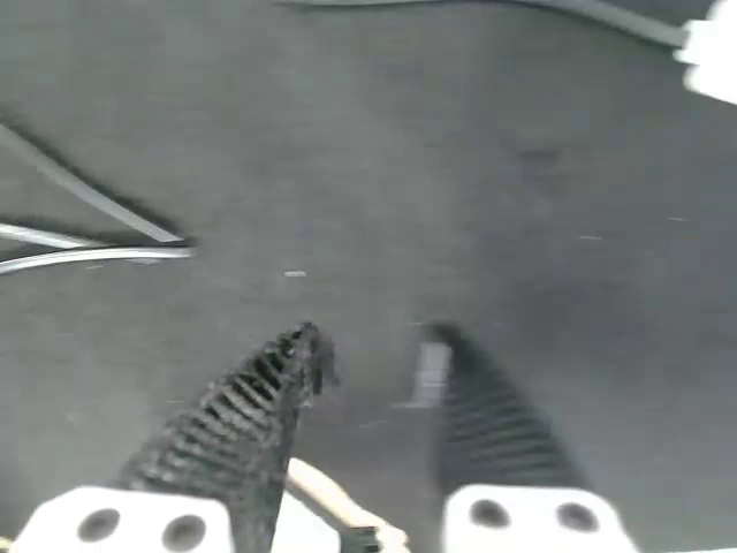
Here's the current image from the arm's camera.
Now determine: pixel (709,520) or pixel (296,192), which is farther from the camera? pixel (709,520)
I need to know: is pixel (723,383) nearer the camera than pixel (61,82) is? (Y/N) N.
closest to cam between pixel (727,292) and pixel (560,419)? pixel (727,292)
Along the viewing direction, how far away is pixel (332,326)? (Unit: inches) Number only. 8.5
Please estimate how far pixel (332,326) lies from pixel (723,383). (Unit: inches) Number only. 6.4
